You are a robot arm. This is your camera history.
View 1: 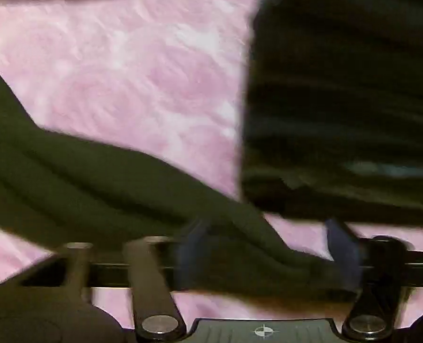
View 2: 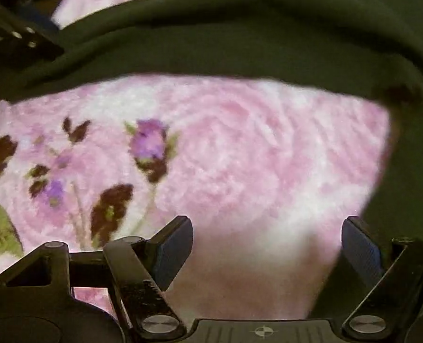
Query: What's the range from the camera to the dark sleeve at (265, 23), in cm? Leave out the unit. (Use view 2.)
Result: 24.3
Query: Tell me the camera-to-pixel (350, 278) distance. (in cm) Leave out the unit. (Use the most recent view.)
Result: 20.3
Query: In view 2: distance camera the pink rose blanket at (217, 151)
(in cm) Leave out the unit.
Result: 24.4
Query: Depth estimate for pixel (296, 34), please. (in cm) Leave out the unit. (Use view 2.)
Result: 23.6
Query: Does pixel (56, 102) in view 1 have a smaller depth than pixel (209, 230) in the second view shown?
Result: Nope
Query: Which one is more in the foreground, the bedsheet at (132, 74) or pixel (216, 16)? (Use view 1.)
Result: bedsheet at (132, 74)
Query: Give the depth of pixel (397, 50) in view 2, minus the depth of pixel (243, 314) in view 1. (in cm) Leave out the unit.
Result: 3.5
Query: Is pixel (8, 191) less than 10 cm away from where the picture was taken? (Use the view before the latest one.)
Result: Nope
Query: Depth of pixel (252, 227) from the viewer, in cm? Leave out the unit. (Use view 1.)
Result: 19.3
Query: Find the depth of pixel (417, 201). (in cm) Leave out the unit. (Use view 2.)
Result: 19.5
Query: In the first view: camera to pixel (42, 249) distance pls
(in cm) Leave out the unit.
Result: 18.7
